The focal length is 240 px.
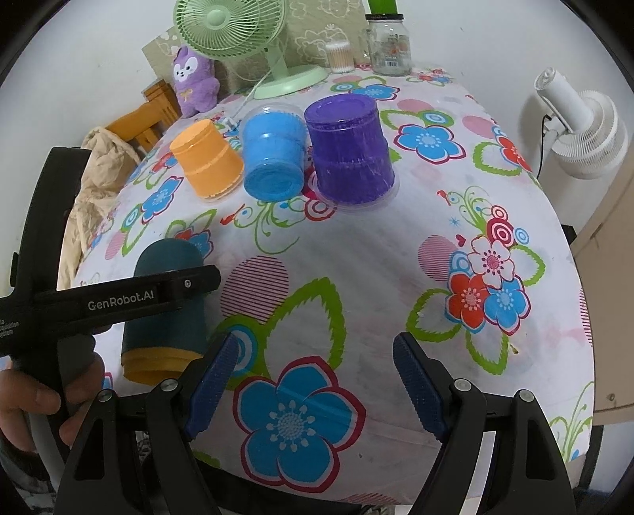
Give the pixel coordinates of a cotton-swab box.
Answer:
(340, 56)

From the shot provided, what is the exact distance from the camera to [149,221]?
0.284 m

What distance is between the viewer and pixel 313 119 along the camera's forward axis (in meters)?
0.145

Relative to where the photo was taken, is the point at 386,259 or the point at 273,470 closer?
the point at 273,470

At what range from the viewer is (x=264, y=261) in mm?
196

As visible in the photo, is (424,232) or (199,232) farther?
(199,232)

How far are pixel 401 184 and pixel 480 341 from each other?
14.7cm

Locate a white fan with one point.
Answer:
(574, 123)

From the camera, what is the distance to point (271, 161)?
0.595 ft

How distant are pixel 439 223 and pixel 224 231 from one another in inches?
7.70

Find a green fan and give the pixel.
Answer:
(237, 40)

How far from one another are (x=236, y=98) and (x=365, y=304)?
0.582m

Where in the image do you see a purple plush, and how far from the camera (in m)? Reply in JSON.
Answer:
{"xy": [196, 79], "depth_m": 0.406}

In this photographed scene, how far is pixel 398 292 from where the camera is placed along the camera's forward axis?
0.515 feet

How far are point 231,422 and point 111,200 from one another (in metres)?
0.819

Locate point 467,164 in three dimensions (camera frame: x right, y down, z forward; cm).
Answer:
(15.6, -10.9, 19.7)

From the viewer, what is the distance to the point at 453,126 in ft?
0.765

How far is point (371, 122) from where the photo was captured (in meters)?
0.140

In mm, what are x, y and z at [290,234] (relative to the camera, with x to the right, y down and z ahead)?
(-20, -31, 203)

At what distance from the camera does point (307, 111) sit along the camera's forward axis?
15.2 centimetres

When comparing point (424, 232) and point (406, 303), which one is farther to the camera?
point (424, 232)
